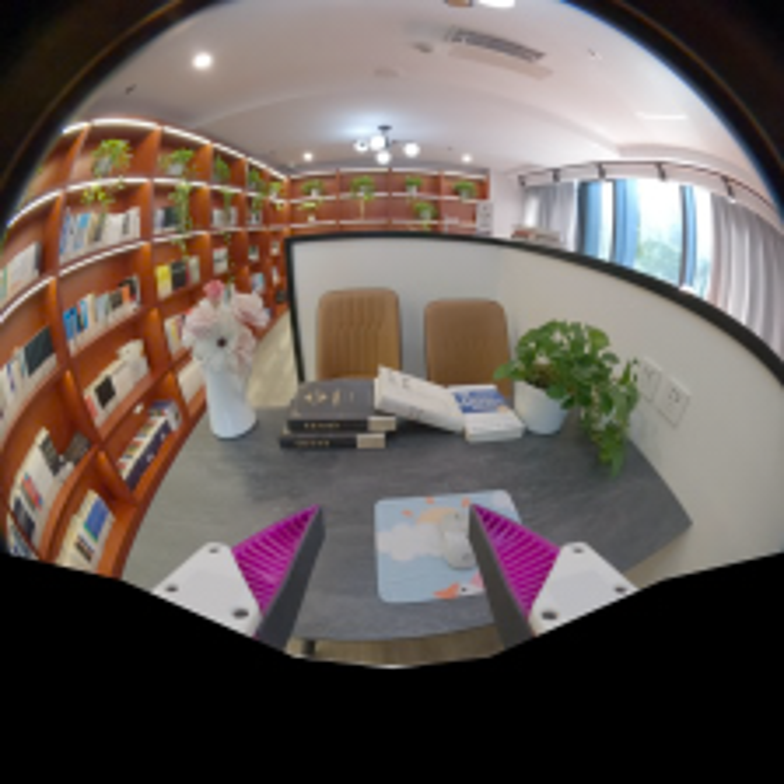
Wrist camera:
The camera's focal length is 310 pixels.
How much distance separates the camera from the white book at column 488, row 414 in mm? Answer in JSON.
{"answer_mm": 718}
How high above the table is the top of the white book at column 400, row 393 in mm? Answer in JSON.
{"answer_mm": 110}
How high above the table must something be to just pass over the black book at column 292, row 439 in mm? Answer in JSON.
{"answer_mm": 32}
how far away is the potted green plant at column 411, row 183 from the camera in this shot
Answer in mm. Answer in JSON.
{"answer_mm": 3880}
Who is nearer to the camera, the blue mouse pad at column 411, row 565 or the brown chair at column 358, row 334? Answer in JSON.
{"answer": "blue mouse pad"}
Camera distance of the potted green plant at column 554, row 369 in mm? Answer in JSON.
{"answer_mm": 640}
